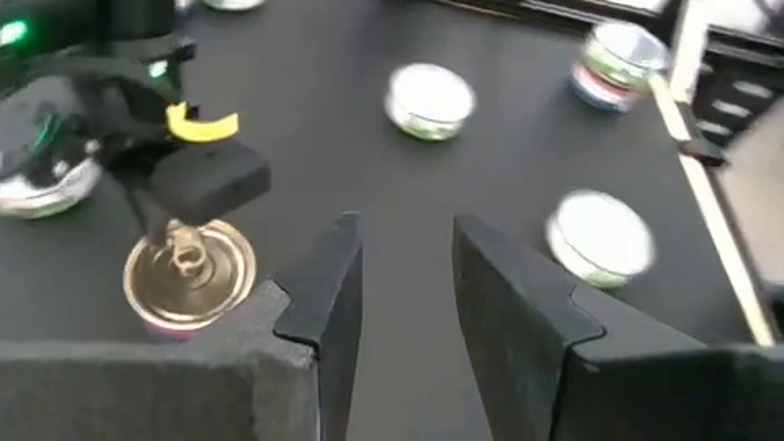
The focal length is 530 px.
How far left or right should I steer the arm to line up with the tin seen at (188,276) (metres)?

Roughly 0.142 metres to the left for the tin seen at (188,276).

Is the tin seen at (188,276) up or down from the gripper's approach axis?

In the gripper's frame, pointing straight at the tin seen at (188,276) requires the gripper to move down.

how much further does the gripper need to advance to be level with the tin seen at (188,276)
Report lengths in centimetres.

25.2 centimetres in the pointing direction.

